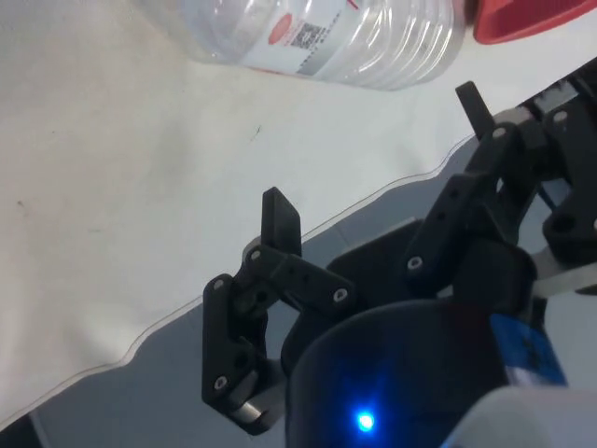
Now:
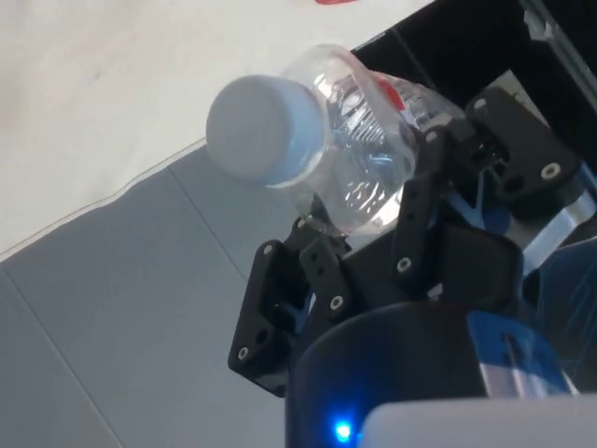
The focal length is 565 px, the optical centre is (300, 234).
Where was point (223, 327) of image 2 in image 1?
hidden
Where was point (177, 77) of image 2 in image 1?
[336, 133]
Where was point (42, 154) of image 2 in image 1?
[212, 209]
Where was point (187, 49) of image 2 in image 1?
[343, 104]
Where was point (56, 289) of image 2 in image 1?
hidden
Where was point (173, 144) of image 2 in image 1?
[336, 203]
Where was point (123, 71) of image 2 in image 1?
[282, 127]
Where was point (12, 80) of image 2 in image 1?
[181, 136]
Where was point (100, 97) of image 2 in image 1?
[262, 153]
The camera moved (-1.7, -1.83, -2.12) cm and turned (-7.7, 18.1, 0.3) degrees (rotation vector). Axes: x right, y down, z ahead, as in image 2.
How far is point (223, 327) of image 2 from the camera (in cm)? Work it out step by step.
In image 1: hidden, so can't triangulate
Estimated depth ≈ 113.8 cm
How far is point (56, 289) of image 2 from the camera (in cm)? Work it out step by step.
In image 1: hidden, so can't triangulate
Estimated depth ≈ 113.6 cm
